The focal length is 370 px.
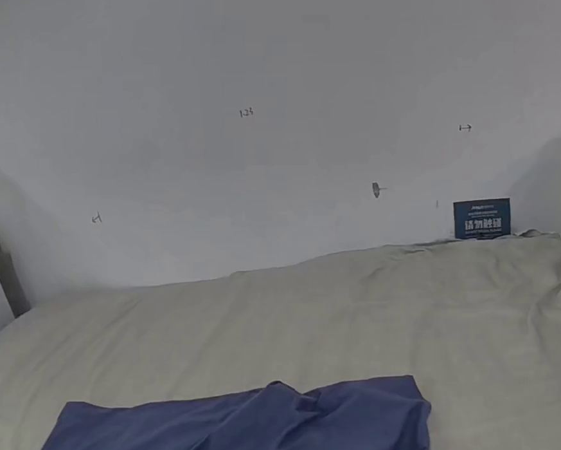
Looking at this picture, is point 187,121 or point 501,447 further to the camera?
point 187,121

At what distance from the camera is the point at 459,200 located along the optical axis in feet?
3.221

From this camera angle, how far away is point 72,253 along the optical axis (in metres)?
1.352

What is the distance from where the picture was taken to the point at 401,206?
3.379ft

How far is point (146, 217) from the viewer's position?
4.027ft

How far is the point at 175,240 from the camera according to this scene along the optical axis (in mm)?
1223

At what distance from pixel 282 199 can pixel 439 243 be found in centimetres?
47.6

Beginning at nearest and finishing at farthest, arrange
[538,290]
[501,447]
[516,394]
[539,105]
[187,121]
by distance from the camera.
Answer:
[501,447]
[516,394]
[538,290]
[539,105]
[187,121]

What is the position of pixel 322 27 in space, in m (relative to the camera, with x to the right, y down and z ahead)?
(0.089, -0.563, 0.958)

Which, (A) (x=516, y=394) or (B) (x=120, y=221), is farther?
(B) (x=120, y=221)

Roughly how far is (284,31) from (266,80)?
15.1 centimetres

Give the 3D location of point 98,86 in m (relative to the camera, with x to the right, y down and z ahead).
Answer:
(-0.642, -0.493, 1.155)

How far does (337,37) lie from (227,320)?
2.616 feet

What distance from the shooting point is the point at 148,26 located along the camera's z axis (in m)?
1.066

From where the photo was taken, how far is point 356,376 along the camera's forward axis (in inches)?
19.35

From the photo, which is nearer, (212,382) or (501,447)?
(501,447)

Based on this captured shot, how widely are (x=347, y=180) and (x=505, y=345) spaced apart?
68.3 centimetres

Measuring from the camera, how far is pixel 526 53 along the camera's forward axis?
2.717ft

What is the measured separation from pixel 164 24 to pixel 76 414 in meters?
1.075

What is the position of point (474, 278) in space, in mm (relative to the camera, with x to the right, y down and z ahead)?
(410, 104, 694)

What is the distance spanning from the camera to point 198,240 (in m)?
1.203

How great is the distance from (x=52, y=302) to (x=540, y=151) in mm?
1807

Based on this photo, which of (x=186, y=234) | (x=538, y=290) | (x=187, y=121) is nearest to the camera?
(x=538, y=290)
